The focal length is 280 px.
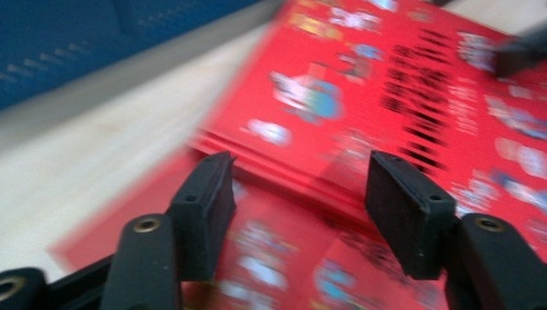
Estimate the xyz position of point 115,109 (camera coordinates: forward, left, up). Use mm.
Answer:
(143, 81, 23)

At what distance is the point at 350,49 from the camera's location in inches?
5.88

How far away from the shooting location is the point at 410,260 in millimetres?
69

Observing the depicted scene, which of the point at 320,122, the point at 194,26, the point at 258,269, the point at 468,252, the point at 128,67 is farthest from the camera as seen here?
the point at 194,26

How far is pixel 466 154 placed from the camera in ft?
0.412

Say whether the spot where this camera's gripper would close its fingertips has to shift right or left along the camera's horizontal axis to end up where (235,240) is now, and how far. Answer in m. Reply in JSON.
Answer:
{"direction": "left", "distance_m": 0.023}

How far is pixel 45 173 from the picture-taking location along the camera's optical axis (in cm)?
12.0

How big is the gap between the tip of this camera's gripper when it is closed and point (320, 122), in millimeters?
24

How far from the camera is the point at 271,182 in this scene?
10.0 cm

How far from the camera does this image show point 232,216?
8.8 cm

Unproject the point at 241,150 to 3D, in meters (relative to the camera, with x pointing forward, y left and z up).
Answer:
(0.095, 0.010, 0.001)

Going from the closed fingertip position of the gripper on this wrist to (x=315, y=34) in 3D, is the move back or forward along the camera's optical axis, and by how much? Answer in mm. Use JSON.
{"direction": "forward", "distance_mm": 38}

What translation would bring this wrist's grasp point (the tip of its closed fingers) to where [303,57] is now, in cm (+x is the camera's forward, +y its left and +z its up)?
(2.3, -0.5, 5.4)

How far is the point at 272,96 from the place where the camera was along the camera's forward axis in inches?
4.79

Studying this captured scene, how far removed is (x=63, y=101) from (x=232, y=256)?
4.78 inches

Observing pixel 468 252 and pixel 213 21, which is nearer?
pixel 468 252

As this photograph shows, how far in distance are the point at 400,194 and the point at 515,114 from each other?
4.82 inches

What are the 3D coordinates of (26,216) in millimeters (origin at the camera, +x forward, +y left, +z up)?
(110, 98, -25)

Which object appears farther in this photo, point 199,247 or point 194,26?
point 194,26

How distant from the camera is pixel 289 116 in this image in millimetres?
120

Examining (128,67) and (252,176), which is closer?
(252,176)

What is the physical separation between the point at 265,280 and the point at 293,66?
3.59 inches

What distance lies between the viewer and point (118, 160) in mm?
129

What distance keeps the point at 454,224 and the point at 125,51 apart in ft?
0.563

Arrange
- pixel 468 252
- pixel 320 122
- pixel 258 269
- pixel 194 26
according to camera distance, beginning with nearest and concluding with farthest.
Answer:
pixel 468 252 → pixel 258 269 → pixel 320 122 → pixel 194 26

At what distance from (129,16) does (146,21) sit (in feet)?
0.035

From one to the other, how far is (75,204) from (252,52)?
0.435 ft
